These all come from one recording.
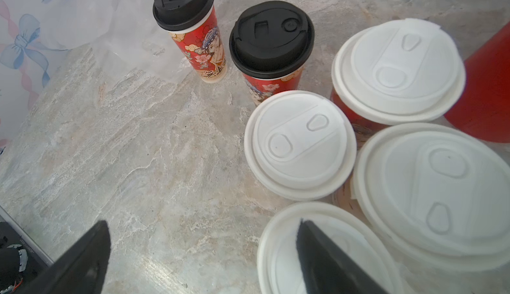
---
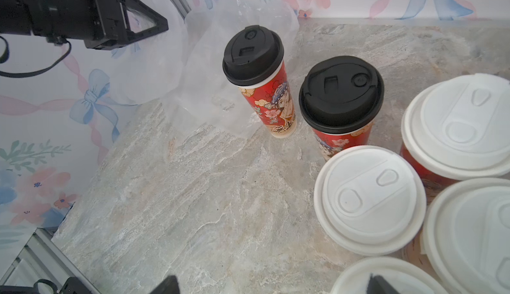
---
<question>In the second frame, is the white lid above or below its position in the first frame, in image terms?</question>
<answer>below</answer>
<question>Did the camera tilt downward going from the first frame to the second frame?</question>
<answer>no</answer>
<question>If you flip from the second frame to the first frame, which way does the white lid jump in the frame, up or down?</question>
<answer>up</answer>
